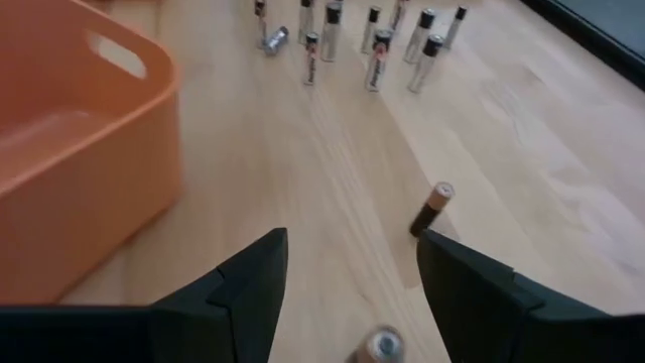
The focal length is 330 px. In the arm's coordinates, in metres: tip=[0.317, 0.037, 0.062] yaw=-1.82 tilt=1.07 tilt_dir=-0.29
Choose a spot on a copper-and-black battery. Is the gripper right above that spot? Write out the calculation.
Copper-and-black battery: pixel (441, 193)
Where the gripper would land: (336, 315)
Offset right in the image ≈ 0.052 m
Offset up in the image ≈ 0.050 m
Image right, in the arm's axes = (cos(yaw), sin(yaw)) = (cos(-1.82), sin(-1.82)) = (-0.247, -0.969)
Image up, in the arm's axes = (-sin(yaw), cos(yaw)) = (0.969, -0.247)
Move = offset right × image right + offset up × image up = 0.052 × (-0.247, -0.969) + 0.050 × (0.969, -0.247) = (0.036, -0.063) m
Goal = tip + move = (0.317, 0.037) + (0.036, -0.063) = (0.353, -0.026) m
Distance to move = √(0.036² + (-0.063)²) = 0.073 m
Lined up (within 0.02 m)? 0.073 ≥ 0.02, so no
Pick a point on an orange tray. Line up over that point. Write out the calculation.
Orange tray: pixel (91, 165)
Where the gripper would land: (336, 315)
Offset right in the image ≈ -0.095 m
Offset up in the image ≈ 0.025 m
Image right, in the arm's axes = (cos(yaw), sin(yaw)) = (cos(-1.82), sin(-1.82)) = (-0.247, -0.969)
Image up, in the arm's axes = (-sin(yaw), cos(yaw)) = (0.969, -0.247)
Move = offset right × image right + offset up × image up = -0.095 × (-0.247, -0.969) + 0.025 × (0.969, -0.247) = (0.048, 0.086) m
Goal = tip + move = (0.317, 0.037) + (0.048, 0.086) = (0.365, 0.123) m
Distance to move = √(0.048² + 0.086²) = 0.098 m
Already lined up (within 0.02 m)? 0.098 ≥ 0.02, so no
